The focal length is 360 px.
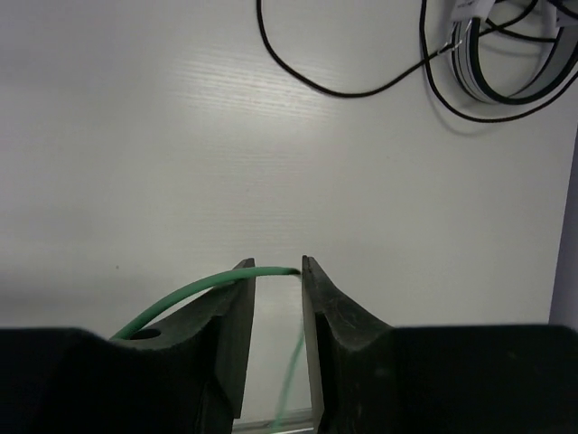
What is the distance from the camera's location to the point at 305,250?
370 millimetres

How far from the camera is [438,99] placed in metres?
0.39

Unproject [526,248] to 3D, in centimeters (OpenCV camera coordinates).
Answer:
(30.3, 3.7, 45.4)

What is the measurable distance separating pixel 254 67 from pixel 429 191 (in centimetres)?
23.1

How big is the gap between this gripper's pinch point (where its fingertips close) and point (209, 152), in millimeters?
211

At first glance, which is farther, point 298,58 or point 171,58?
point 298,58

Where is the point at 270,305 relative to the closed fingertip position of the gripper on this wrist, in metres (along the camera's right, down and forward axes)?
(-0.016, 0.069, 0.219)

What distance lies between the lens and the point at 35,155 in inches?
11.50

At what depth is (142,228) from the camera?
32.3 cm

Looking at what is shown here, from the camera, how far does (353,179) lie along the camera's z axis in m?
0.37

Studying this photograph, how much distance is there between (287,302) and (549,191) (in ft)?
1.20

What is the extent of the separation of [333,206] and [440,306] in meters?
0.19

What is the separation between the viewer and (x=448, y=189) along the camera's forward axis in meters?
0.41

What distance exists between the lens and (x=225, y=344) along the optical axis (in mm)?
86

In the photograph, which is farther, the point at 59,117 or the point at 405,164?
the point at 405,164

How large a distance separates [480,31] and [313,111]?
0.22m

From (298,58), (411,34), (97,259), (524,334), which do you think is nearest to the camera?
(524,334)

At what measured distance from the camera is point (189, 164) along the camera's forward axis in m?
0.33

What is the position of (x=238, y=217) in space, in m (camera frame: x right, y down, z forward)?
(-0.050, -0.002, 0.346)

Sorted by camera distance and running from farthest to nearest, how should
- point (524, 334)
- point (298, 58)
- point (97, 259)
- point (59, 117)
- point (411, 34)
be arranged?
point (411, 34)
point (298, 58)
point (97, 259)
point (59, 117)
point (524, 334)

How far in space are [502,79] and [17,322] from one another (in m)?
0.55

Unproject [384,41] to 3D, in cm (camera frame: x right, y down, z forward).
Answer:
(9.6, -18.3, 36.3)

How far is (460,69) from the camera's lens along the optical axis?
14.64 inches

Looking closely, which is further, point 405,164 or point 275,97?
point 405,164

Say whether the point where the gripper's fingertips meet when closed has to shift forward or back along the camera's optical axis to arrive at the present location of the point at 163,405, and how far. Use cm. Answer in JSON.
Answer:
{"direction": "back", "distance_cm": 9.4}

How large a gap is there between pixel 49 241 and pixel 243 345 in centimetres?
27.0

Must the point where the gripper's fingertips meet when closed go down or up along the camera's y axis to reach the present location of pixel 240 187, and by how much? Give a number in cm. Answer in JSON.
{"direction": "up", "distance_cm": 5.0}
